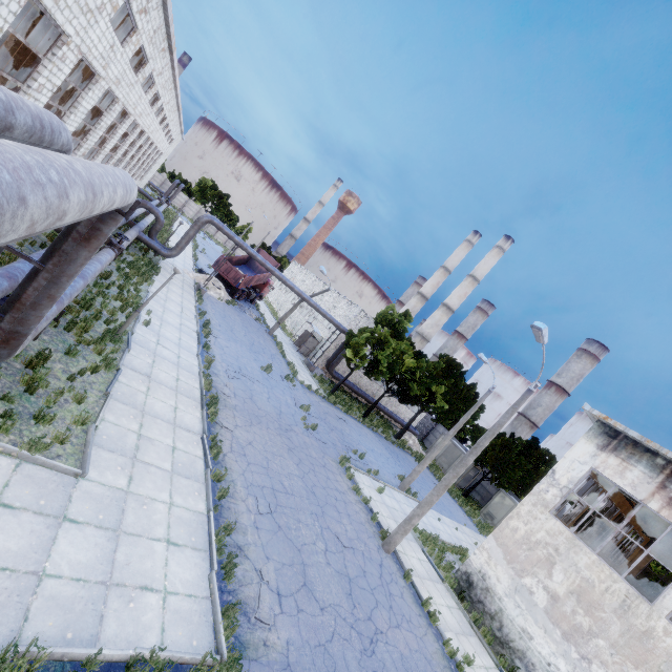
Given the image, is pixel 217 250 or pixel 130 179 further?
pixel 217 250

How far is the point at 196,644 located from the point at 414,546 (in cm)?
1255

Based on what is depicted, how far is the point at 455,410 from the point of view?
34188 mm

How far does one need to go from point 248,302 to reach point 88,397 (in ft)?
103

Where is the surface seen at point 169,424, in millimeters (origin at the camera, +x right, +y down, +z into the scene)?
(-5065, 2700, 10227)

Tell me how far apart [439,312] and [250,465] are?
1873 inches

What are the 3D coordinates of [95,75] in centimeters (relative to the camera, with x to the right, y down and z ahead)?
(-1018, -1102, 1420)

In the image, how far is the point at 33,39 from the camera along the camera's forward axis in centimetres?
1073

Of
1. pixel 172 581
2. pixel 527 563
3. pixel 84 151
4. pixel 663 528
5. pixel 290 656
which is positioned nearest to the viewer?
pixel 172 581

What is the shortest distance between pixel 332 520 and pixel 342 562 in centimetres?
177

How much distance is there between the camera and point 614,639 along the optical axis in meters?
11.1

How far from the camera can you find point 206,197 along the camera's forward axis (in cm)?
7806

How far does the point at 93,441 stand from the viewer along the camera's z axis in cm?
774

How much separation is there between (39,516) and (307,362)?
89.9ft

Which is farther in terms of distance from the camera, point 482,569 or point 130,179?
point 482,569

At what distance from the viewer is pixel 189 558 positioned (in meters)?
7.04

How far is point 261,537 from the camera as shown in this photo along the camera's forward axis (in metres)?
9.09

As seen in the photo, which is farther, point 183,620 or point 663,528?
point 663,528

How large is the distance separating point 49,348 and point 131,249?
16386 mm

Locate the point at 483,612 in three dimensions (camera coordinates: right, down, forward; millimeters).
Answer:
(6068, 11380, 13820)

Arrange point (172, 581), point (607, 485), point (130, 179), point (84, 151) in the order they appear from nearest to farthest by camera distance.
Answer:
point (130, 179) < point (172, 581) < point (607, 485) < point (84, 151)

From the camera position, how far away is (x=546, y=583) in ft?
42.7

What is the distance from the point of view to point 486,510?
33250 mm
